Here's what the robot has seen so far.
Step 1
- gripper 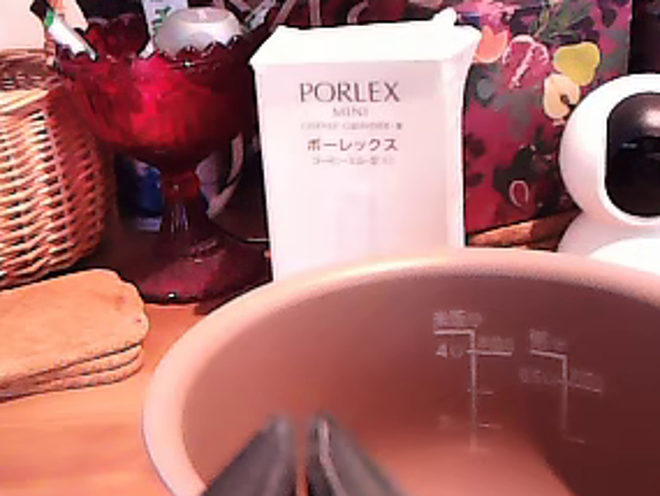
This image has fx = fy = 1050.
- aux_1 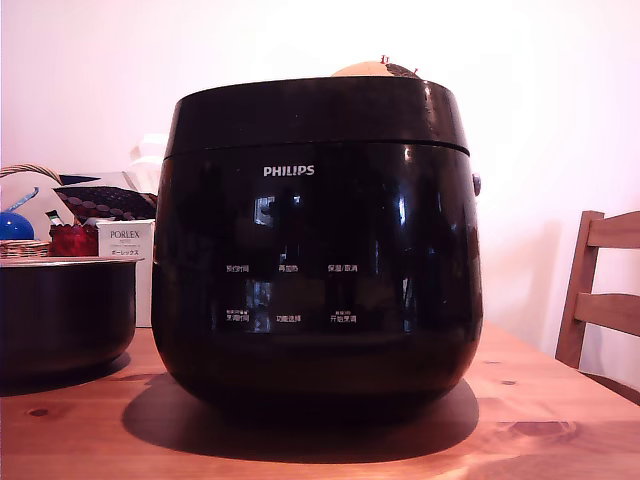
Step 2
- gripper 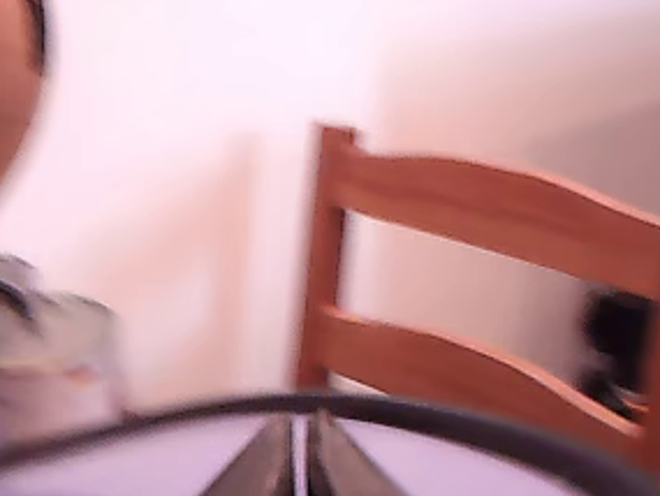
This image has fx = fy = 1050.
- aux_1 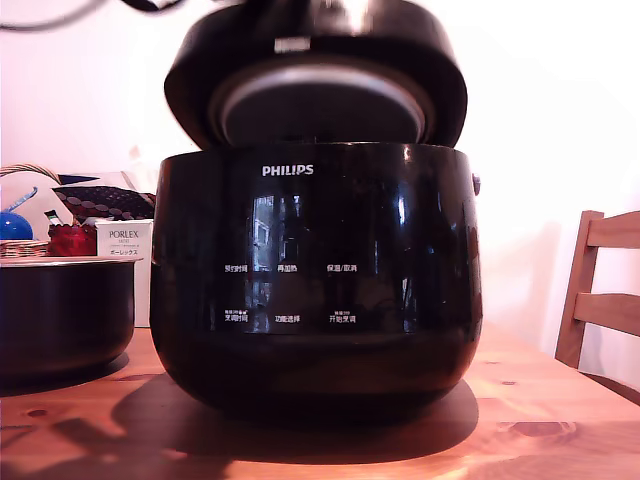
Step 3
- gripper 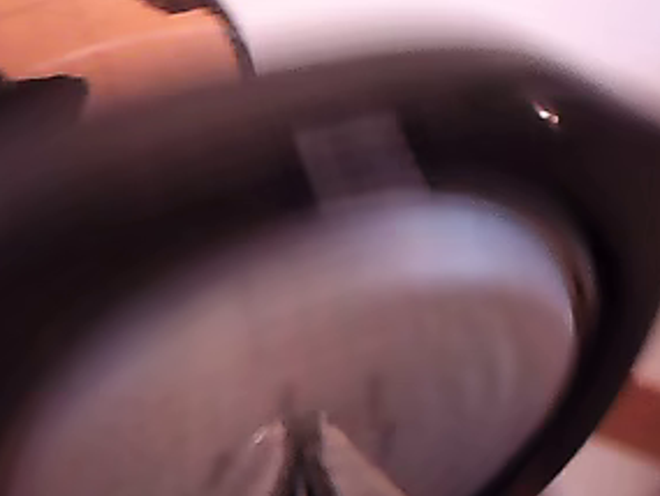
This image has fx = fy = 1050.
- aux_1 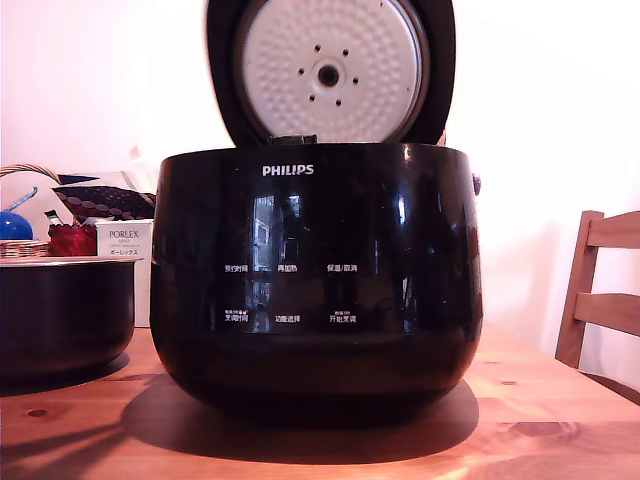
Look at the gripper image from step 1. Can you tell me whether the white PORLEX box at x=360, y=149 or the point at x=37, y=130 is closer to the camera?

The white PORLEX box at x=360, y=149.

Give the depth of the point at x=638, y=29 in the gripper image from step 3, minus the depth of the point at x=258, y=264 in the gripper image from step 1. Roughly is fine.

40 cm.

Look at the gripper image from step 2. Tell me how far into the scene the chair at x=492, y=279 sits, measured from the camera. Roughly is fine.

111 cm.

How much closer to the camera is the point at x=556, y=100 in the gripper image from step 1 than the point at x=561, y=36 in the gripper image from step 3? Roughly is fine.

37 cm.

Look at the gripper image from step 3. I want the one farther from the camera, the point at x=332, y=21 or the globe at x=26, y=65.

The point at x=332, y=21.

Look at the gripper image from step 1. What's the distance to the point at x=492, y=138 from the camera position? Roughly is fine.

56 cm.

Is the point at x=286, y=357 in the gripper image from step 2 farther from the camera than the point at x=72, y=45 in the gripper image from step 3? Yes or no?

Yes.

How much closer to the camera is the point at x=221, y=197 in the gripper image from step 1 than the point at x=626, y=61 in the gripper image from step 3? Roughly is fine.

40 cm.

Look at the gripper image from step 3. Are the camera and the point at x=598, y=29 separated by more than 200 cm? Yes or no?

No.

